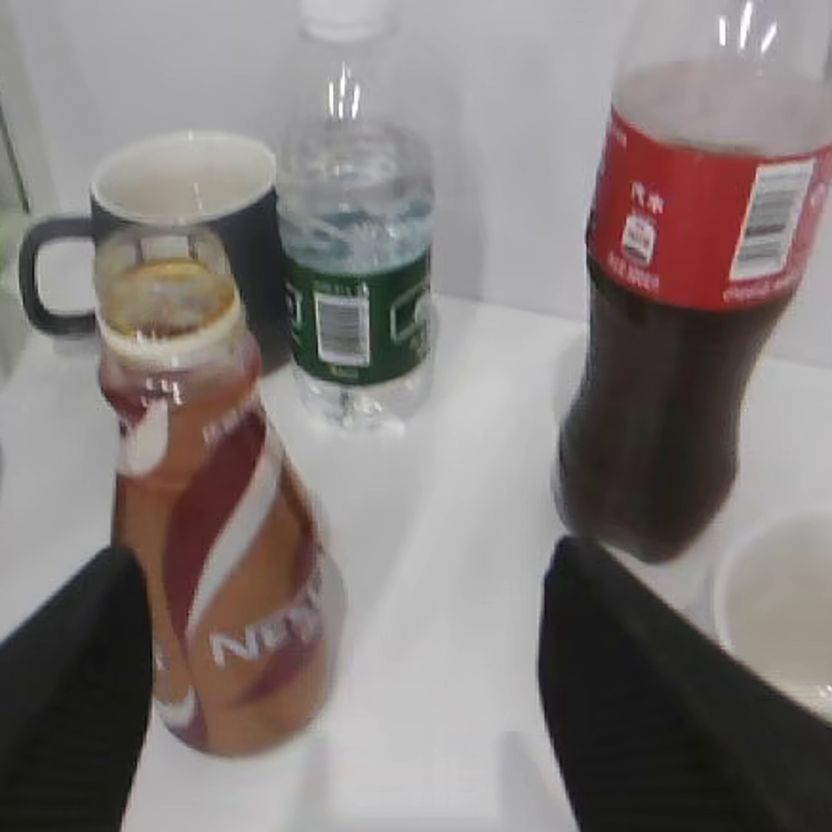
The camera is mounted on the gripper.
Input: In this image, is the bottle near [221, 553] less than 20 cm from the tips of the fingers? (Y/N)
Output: Y
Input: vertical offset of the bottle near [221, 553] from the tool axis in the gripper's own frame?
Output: down: 3.8 cm
